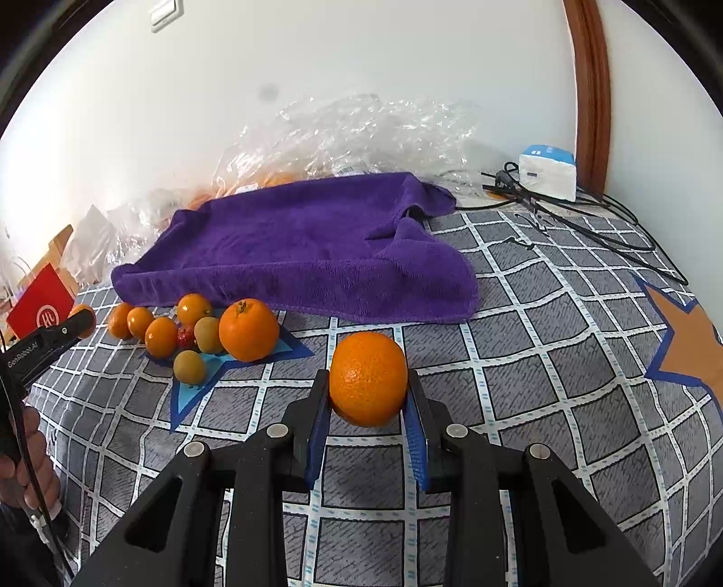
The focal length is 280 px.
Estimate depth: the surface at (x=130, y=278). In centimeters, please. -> 23.1 centimeters
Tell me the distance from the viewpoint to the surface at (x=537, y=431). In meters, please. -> 0.110 meters
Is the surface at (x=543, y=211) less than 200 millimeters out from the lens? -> no
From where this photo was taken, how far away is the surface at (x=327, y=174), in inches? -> 14.1 inches
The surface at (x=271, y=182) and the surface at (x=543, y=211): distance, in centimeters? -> 38.9 centimeters
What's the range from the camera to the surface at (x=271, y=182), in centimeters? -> 38.6 centimeters
